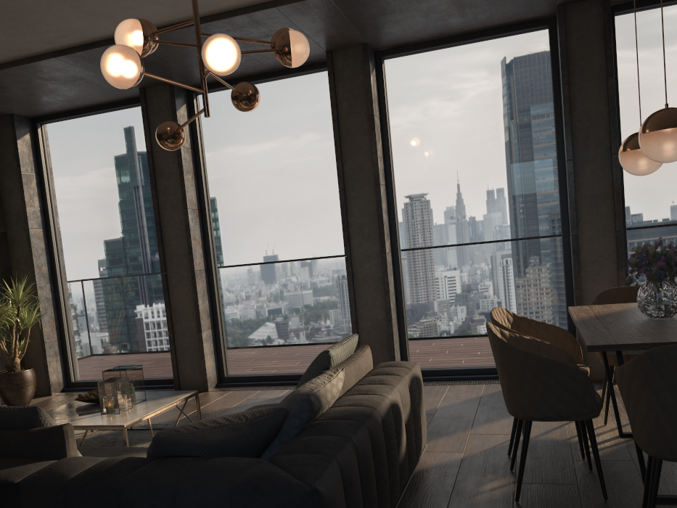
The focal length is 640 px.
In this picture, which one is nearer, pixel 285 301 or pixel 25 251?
pixel 285 301

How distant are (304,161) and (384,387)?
352cm

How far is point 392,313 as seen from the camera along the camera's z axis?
574 cm

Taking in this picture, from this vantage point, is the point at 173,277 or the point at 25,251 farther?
the point at 25,251

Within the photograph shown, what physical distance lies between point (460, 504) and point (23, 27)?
433 cm

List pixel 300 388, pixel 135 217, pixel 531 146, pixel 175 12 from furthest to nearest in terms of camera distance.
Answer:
1. pixel 135 217
2. pixel 531 146
3. pixel 175 12
4. pixel 300 388

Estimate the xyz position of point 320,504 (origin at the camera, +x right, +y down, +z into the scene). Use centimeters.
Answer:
(-5, 76, 188)

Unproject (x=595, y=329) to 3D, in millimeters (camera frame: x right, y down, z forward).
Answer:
(1242, 364, 3106)

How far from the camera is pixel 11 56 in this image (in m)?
5.22

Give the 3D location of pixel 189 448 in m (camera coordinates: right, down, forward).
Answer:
(-0.52, 0.68, 2.20)

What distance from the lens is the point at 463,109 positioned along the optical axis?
576 centimetres

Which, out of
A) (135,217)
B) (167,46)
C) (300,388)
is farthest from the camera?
(135,217)

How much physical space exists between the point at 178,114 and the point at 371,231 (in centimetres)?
222

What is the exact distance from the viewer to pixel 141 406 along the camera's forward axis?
172 inches

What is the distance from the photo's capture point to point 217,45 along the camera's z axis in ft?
10.2

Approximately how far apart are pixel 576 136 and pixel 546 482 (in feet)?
10.0

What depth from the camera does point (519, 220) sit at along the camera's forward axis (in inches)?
222

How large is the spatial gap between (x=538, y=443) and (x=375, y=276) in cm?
234

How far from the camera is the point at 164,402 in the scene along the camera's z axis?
4430 mm

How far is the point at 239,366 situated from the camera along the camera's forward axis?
646cm

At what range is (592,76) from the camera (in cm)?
521

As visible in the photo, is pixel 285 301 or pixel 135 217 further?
pixel 135 217

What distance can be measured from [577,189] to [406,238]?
1.51 m
